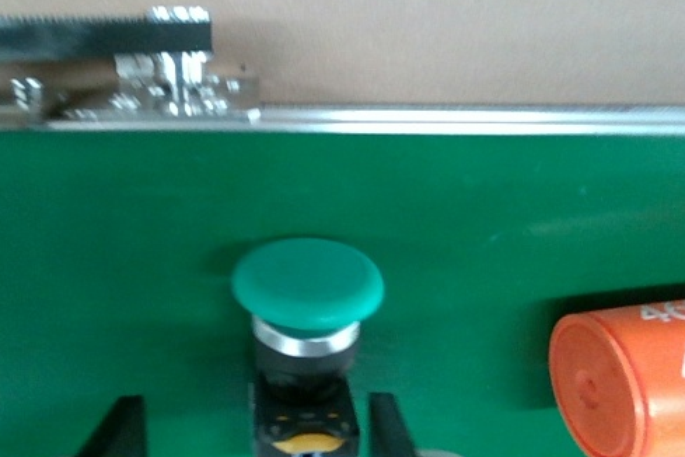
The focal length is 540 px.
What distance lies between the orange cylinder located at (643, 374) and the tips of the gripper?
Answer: Approximately 109 mm.
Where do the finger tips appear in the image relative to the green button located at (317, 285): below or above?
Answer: Below.
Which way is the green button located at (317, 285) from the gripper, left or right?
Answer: Right.
